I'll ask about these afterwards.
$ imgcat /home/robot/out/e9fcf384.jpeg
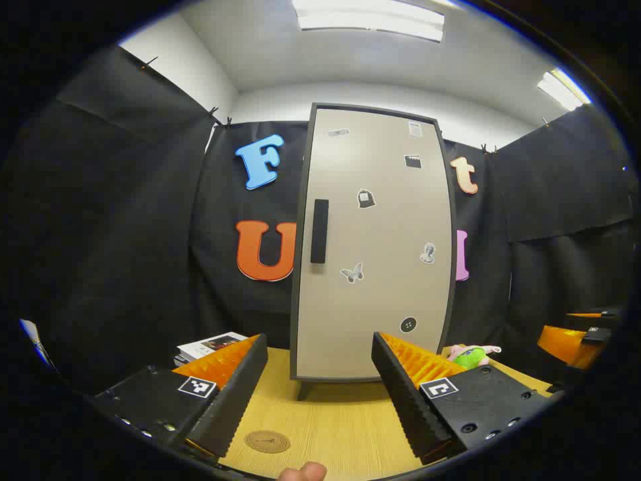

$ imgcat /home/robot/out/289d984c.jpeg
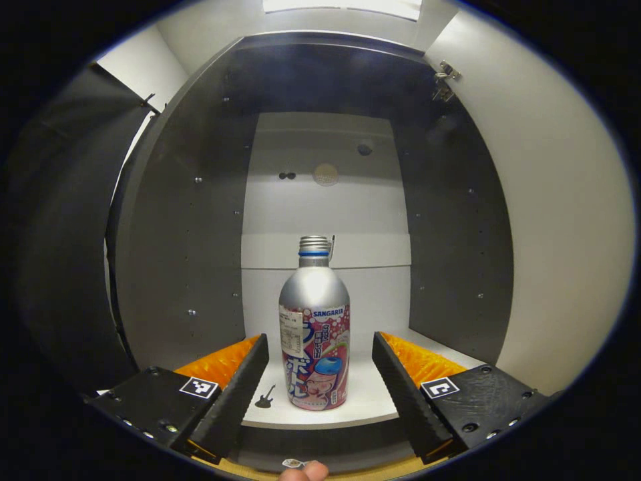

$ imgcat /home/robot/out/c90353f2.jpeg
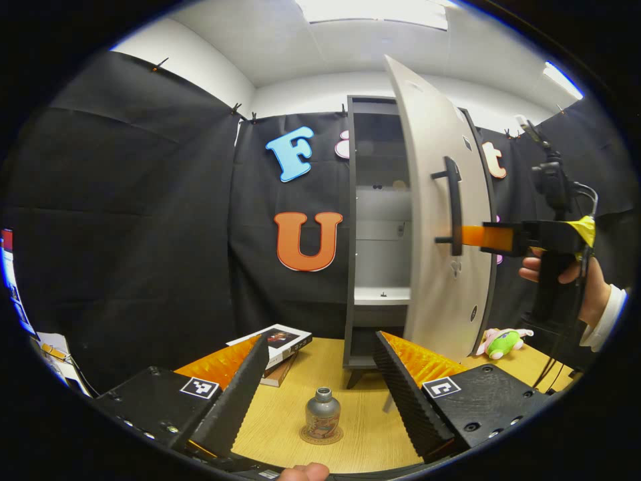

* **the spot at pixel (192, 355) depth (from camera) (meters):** 0.705
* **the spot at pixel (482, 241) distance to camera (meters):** 0.164
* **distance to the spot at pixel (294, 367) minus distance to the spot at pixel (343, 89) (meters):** -0.806
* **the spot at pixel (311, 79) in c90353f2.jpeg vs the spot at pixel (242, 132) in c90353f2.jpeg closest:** spot at pixel (242, 132) in c90353f2.jpeg
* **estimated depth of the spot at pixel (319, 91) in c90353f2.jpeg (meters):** 1.434
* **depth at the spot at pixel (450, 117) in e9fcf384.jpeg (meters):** 1.260
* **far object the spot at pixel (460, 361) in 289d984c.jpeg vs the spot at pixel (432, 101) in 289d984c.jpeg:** spot at pixel (432, 101) in 289d984c.jpeg
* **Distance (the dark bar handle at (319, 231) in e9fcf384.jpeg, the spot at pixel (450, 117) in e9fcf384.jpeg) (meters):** 1.767
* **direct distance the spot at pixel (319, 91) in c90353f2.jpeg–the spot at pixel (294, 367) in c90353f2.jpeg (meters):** 2.120
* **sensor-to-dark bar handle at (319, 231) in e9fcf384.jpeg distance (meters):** 0.461
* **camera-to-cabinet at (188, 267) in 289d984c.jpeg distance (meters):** 0.197
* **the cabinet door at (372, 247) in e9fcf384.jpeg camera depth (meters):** 0.463
